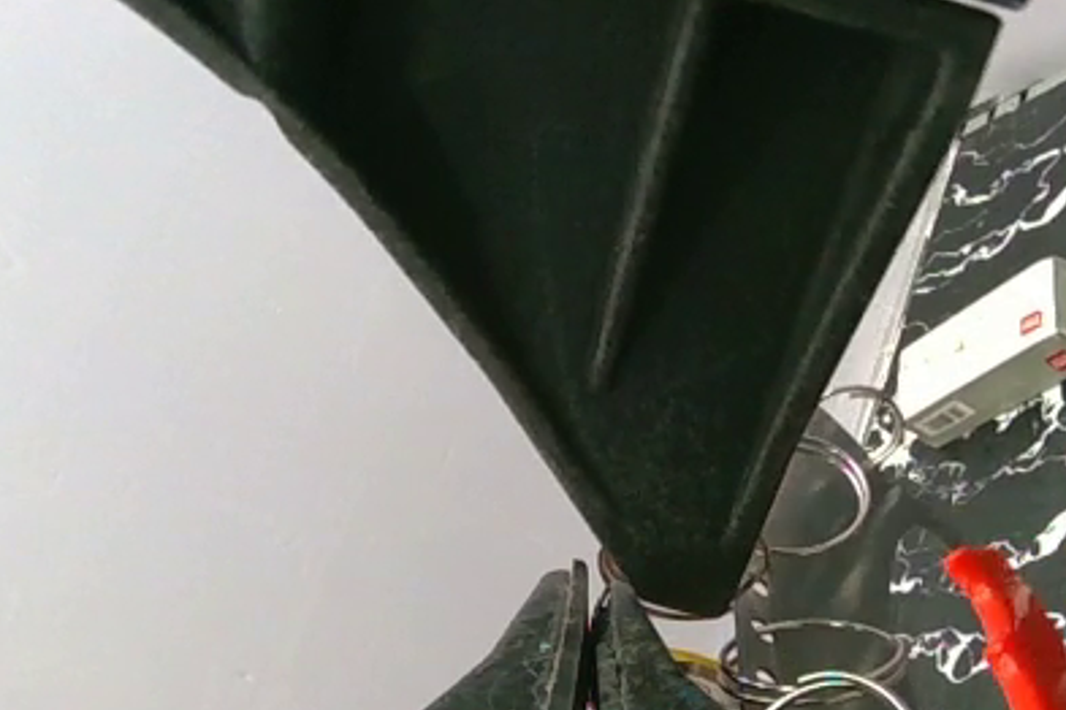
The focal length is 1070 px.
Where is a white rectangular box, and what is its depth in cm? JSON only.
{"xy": [1023, 340], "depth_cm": 53.3}
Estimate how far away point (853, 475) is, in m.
0.660
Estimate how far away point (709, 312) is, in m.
0.110
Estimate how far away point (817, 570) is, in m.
0.656
